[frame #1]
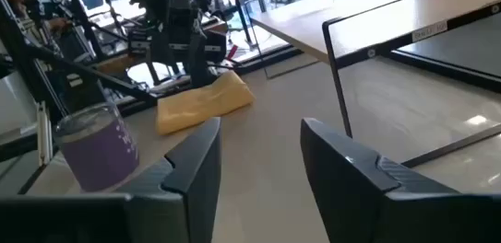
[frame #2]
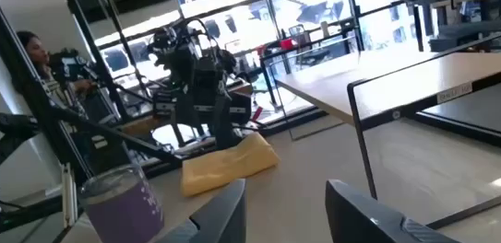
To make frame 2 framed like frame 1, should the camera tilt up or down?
down
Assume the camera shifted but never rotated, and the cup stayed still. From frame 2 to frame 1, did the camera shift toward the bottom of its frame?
yes
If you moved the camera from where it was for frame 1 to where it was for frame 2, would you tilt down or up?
up
